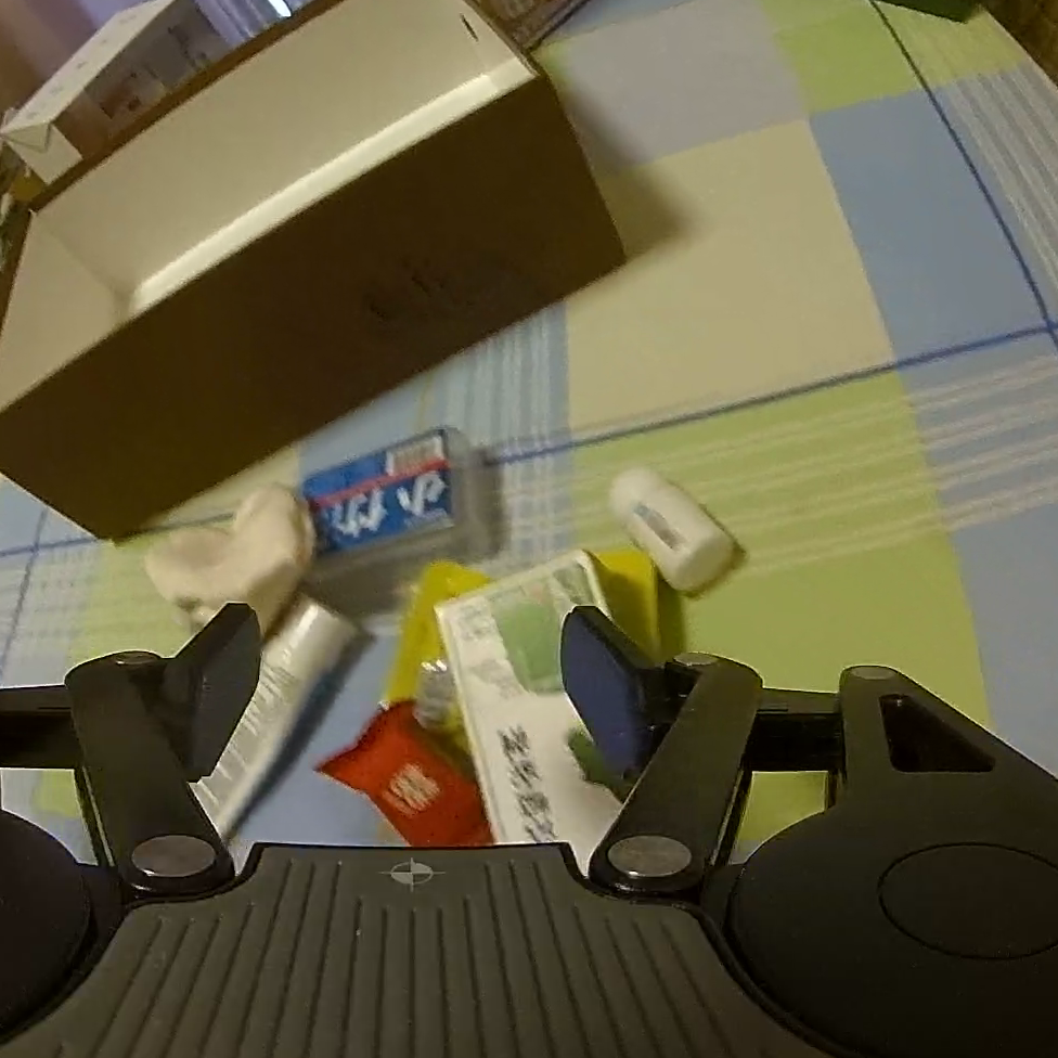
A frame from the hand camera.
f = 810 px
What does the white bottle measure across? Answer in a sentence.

I'd estimate 0.026 m.

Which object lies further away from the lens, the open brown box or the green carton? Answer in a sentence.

The open brown box lies farther out.

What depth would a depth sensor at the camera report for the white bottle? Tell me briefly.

Somewhere near 0.277 m.

